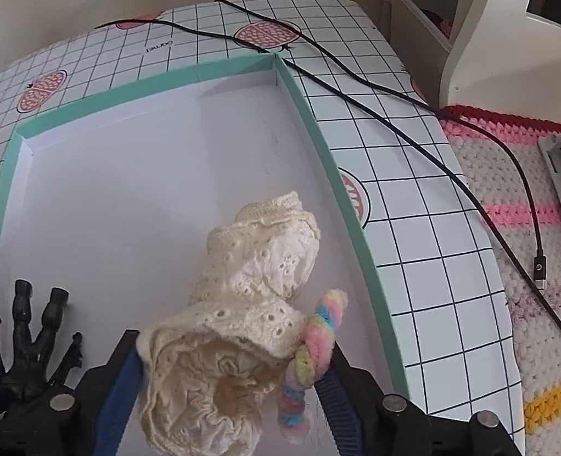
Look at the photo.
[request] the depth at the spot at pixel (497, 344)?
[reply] roughly 166 mm
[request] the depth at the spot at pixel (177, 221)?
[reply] roughly 200 mm
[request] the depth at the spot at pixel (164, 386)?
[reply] roughly 98 mm
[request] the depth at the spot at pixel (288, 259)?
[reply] roughly 121 mm
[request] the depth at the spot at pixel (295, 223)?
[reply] roughly 126 mm
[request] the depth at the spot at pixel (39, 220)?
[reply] roughly 203 mm
